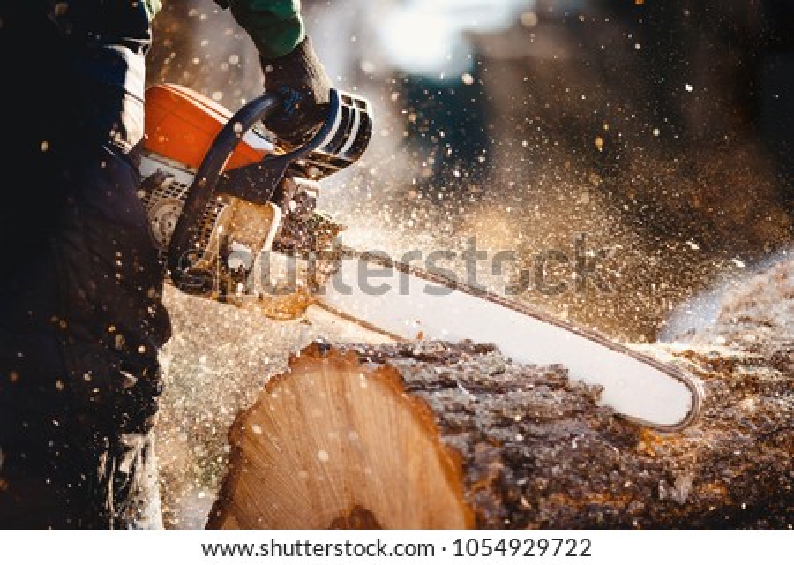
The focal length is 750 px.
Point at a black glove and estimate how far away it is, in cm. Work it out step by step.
Position in the image: (297, 92)
Edges: (297, 143), (306, 37)
Size in pixels = sqrt((306 - 297)**2 + (143 - 37)**2) = 106 px
Actual size ~ 14.6 cm
Depth = focal length * actual size / size in pixels = 750 * 14.6 / 106 = 103.3 cm
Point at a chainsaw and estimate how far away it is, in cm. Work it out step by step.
Position in the image: (304, 258)
Edges: (145, 152), (690, 422)
Size in pixels = sqrt((690 - 145)**2 + (422 - 152)**2) = 608 px
Actual size ~ 84.2 cm
Depth = focal length * actual size / size in pixels = 750 * 84.2 / 608 = 103.9 cm
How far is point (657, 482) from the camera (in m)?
0.901
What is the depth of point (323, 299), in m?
1.106
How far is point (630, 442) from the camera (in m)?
0.926
